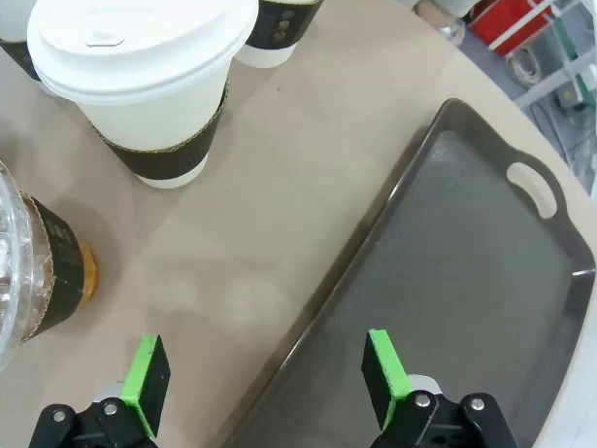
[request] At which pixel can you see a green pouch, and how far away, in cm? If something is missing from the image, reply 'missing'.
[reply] missing
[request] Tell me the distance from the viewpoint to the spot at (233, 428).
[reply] 22.3 centimeters
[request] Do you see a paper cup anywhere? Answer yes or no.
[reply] yes
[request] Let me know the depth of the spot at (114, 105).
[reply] 9.9 centimeters
